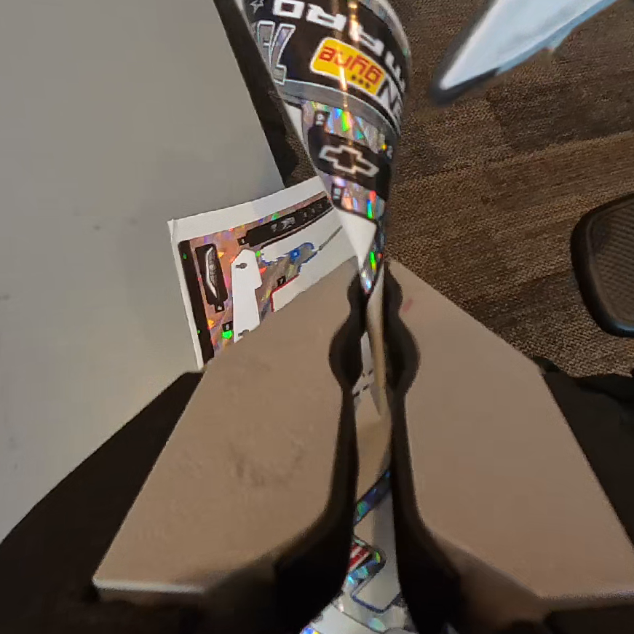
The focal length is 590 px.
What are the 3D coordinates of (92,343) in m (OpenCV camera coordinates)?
(-0.075, 0.010, 0.211)

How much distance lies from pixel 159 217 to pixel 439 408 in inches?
6.77

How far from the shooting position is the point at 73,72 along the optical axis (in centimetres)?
25.4

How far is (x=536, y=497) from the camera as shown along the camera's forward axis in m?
0.072

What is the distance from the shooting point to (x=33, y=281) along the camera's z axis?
21.8cm

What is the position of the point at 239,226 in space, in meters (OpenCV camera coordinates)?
(-0.028, -0.034, 0.231)

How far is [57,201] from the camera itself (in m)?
0.231

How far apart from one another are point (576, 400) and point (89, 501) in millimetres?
70

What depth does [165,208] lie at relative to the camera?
0.234 meters

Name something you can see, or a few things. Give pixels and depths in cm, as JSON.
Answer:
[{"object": "sticker sheet", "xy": [344, 74], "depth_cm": 12.0}]

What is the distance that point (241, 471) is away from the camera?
0.262ft

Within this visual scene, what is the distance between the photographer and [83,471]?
82 millimetres

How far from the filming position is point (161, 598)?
66 mm
